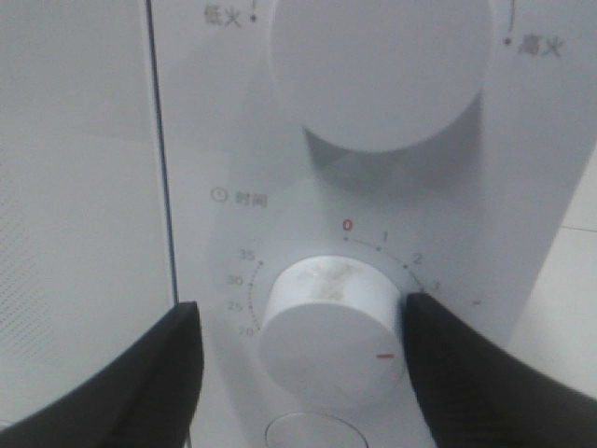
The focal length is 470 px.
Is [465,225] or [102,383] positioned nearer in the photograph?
[102,383]

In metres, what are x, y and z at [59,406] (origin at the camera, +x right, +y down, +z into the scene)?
(-0.038, 0.031, 0.074)

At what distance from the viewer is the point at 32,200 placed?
0.415 ft

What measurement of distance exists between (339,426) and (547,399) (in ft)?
0.318

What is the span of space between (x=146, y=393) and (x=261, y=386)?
75mm

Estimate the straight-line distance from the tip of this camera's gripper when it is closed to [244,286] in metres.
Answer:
0.020

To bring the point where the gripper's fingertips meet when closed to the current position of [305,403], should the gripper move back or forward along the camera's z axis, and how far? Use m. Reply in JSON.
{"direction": "forward", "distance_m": 0.030}

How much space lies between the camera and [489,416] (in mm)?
73

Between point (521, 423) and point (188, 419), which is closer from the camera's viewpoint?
point (521, 423)

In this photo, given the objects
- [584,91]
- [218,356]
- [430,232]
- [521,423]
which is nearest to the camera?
[521,423]

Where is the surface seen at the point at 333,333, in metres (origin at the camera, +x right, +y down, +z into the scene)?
(0.008, 0.030, 0.110)

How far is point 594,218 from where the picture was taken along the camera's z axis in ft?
1.352

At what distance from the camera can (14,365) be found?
16.7 centimetres

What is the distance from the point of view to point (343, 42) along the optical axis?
77 mm

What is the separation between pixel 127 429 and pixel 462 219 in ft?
0.261

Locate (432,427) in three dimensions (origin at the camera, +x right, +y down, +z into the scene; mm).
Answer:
(29, 48, 103)

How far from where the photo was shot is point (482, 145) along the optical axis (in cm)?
9.8

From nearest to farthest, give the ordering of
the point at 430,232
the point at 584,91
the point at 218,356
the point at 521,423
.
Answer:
1. the point at 521,423
2. the point at 584,91
3. the point at 430,232
4. the point at 218,356

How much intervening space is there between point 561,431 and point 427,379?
0.044 meters

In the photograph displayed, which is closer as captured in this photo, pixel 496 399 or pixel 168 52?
pixel 496 399

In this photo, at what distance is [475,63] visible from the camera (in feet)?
0.248

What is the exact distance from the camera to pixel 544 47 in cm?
8.7

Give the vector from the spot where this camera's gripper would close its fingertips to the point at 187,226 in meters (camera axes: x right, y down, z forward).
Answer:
(-0.029, -0.026, 0.002)

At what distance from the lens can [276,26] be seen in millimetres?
77

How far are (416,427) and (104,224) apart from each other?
0.113 metres

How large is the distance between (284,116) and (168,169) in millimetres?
33

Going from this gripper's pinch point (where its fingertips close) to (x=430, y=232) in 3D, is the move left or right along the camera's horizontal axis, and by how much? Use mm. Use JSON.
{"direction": "right", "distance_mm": 31}
